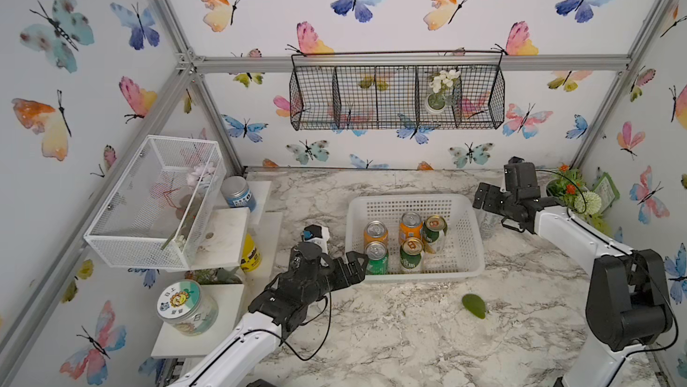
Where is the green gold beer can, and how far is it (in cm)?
(411, 248), 89.3 cm
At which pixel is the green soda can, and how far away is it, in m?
(376, 260), 0.880 m
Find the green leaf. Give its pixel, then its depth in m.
(473, 303), 0.919 m
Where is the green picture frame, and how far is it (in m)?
(608, 193), 1.091 m
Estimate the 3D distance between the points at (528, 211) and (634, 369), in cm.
48.9
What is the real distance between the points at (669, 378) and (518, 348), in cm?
37.3
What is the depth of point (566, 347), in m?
0.857
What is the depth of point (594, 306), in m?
0.520
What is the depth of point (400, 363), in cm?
83.4
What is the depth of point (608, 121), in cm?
108.8
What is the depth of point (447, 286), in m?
0.960
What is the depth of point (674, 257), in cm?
83.6
